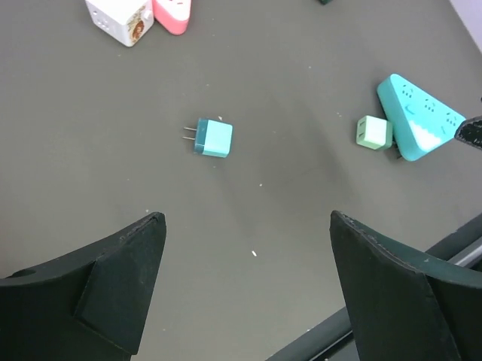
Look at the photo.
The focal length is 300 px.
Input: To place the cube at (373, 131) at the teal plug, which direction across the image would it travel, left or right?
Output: left
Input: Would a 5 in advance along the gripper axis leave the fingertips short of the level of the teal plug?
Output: yes
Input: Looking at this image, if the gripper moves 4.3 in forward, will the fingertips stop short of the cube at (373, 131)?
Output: yes
